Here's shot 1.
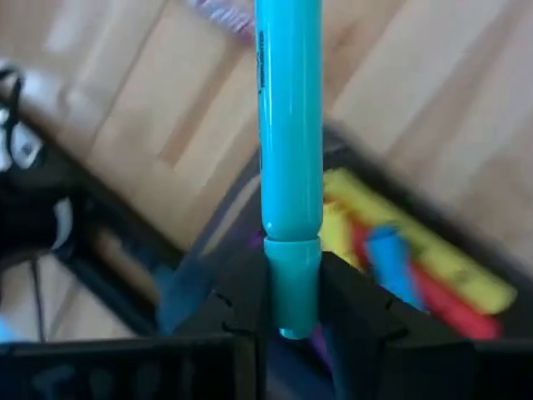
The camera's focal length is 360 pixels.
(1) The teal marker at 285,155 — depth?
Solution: Approximately 8.5 cm.
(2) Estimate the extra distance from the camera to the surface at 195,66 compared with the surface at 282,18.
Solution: It's 16.9 cm deeper.
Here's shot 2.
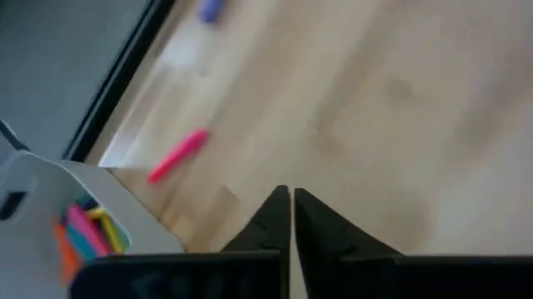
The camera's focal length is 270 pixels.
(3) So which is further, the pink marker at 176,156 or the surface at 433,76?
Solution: It would be the pink marker at 176,156.
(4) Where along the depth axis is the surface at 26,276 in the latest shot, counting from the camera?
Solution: Around 28.7 cm.
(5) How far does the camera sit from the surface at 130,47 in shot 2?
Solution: That's 32.5 cm.
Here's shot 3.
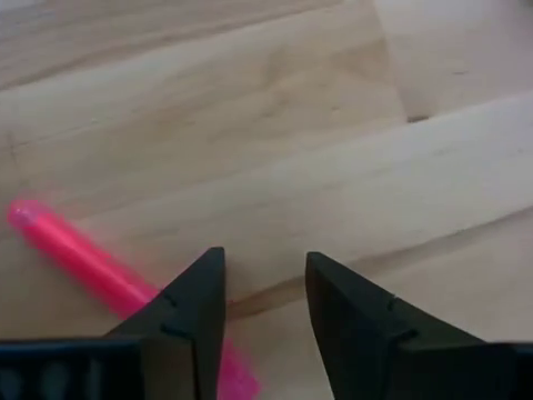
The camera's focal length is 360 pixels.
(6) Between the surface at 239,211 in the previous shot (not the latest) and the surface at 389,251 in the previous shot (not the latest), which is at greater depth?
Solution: The surface at 239,211 in the previous shot (not the latest) is deeper.
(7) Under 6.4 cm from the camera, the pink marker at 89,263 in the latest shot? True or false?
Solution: False
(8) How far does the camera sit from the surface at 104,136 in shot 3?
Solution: Maybe 10.1 cm.
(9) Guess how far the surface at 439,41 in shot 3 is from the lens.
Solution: Its depth is about 11.8 cm.
